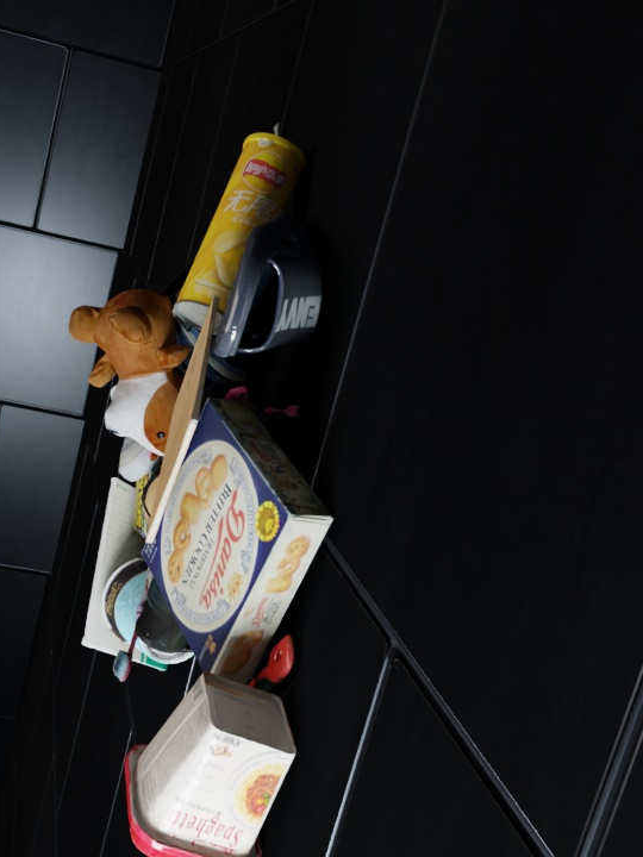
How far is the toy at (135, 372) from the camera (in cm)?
118.5
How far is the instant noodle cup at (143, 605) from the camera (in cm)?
125.1
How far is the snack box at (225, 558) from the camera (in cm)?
96.0
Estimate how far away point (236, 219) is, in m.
1.122
